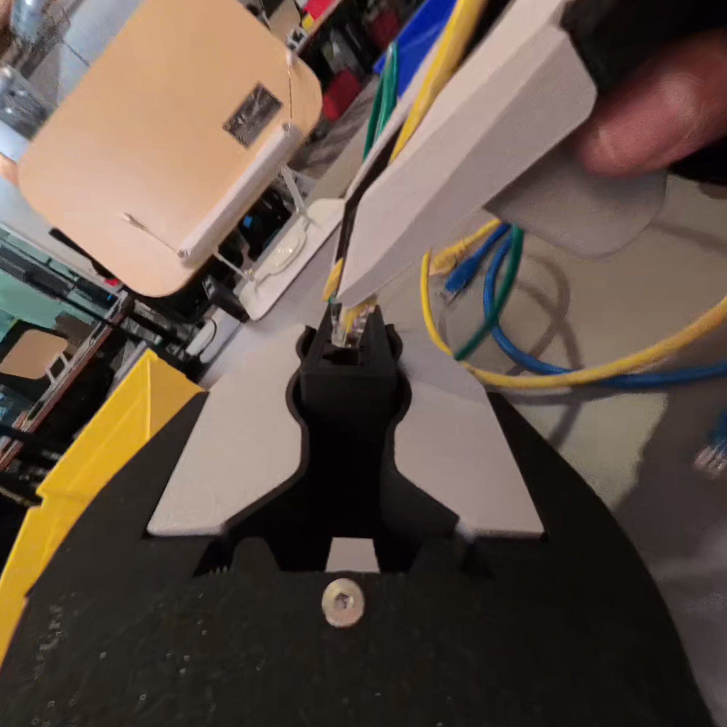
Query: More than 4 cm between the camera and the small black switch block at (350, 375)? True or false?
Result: true
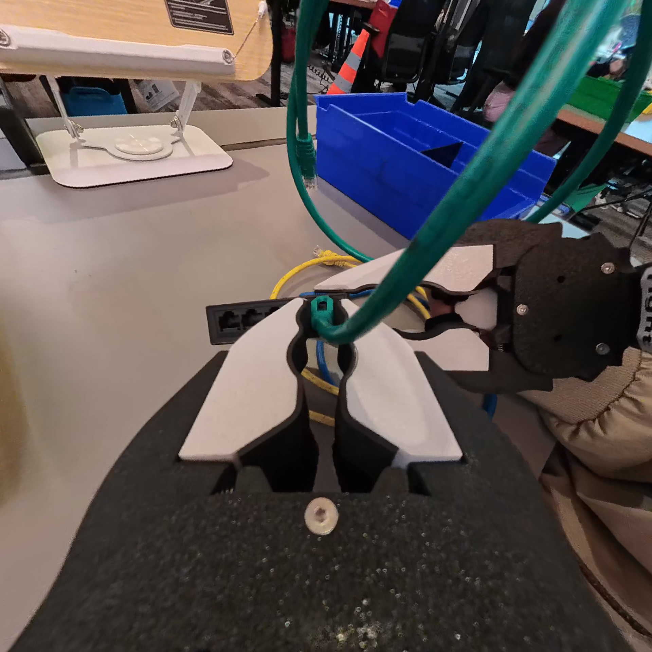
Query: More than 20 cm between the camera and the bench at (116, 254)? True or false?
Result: true
